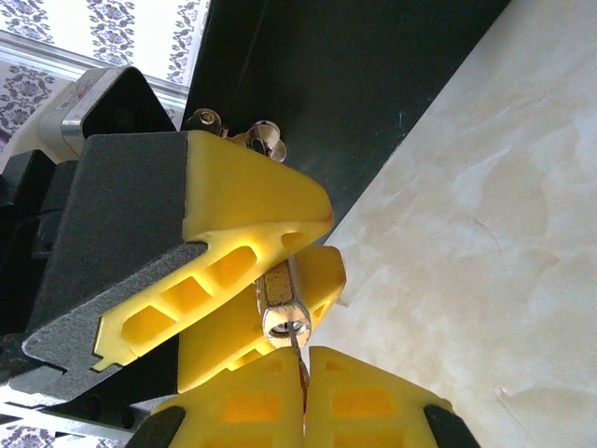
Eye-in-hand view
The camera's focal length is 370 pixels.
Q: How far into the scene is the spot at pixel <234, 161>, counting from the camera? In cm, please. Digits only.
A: 8.8
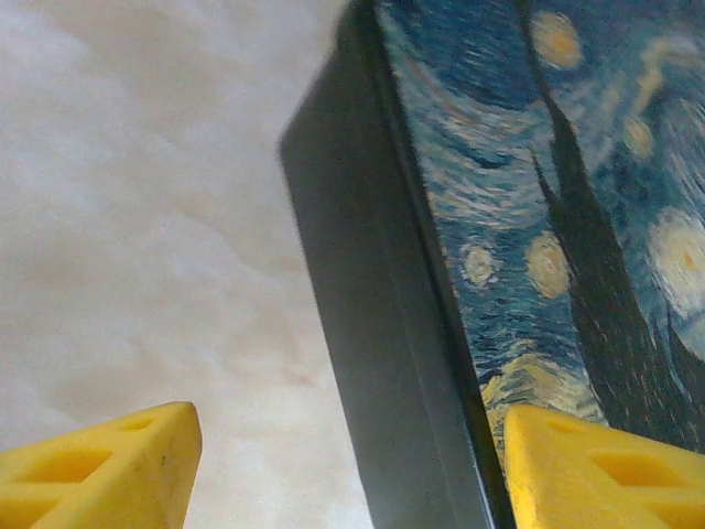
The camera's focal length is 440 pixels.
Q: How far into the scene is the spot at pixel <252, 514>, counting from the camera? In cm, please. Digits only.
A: 15.3
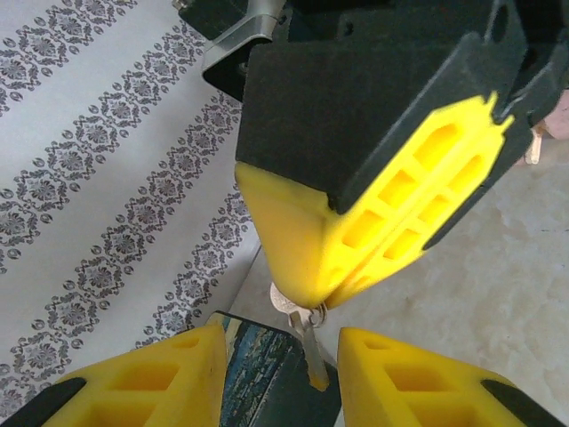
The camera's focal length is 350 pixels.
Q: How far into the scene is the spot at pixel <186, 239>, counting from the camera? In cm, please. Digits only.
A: 60.1
